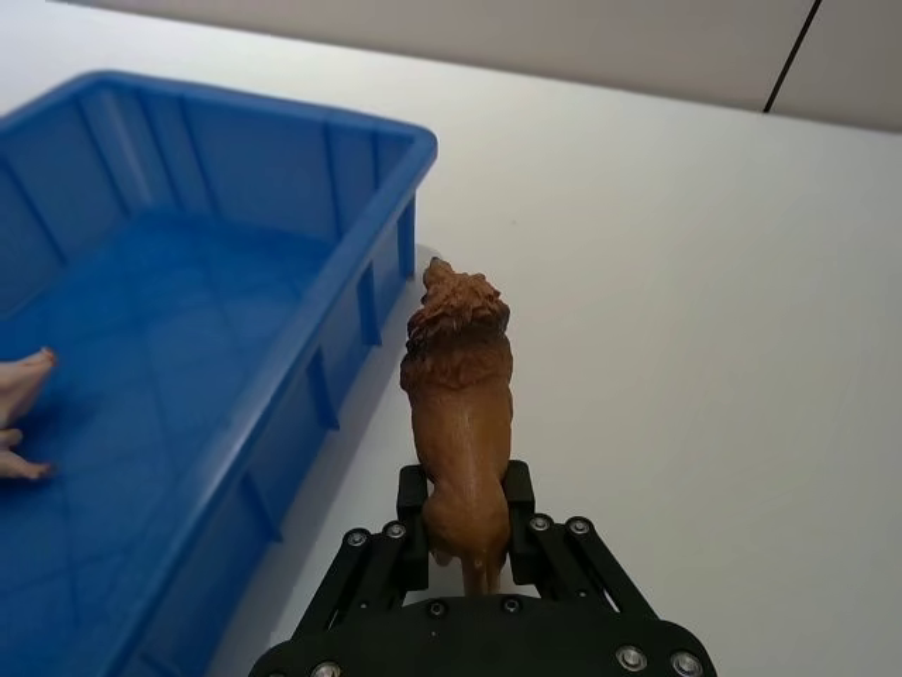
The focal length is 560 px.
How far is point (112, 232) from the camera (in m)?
0.289
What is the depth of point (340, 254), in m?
0.184
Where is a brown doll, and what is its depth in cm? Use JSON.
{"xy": [458, 360], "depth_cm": 16.4}
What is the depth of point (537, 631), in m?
0.103
